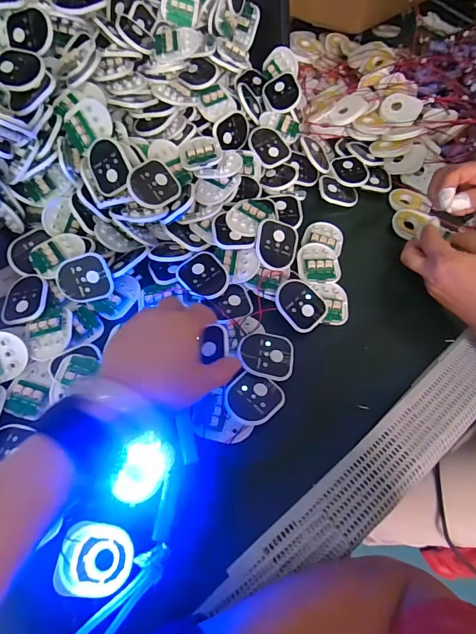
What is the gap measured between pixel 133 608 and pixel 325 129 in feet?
2.073

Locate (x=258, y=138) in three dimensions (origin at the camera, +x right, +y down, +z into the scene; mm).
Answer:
(28, -241, 501)

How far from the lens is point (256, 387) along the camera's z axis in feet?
1.201

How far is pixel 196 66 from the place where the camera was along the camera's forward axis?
497mm

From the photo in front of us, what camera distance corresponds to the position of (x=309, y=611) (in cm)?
24.4

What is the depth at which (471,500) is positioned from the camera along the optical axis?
47.4 centimetres

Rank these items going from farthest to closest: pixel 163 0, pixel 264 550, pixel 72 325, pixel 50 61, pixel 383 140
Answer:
pixel 383 140, pixel 163 0, pixel 50 61, pixel 72 325, pixel 264 550

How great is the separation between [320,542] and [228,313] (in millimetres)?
228

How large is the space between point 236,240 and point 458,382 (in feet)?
0.920

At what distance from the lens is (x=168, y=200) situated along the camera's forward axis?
41.9 cm

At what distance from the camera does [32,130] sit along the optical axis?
38.8cm

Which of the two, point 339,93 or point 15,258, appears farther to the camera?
point 339,93

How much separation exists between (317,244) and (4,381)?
0.375 m

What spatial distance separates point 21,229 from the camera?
1.408ft

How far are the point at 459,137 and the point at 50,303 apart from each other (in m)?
0.626

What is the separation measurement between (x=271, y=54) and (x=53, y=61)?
28.9 centimetres

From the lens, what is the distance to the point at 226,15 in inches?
19.62

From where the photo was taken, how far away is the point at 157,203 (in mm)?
406

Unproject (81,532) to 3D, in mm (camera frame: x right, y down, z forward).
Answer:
(-127, 175, 302)

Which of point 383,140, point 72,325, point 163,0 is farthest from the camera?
point 383,140

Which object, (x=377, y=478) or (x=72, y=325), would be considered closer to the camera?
(x=377, y=478)

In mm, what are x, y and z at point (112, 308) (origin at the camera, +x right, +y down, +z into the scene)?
(-138, -9, 409)

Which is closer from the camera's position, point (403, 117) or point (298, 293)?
point (298, 293)
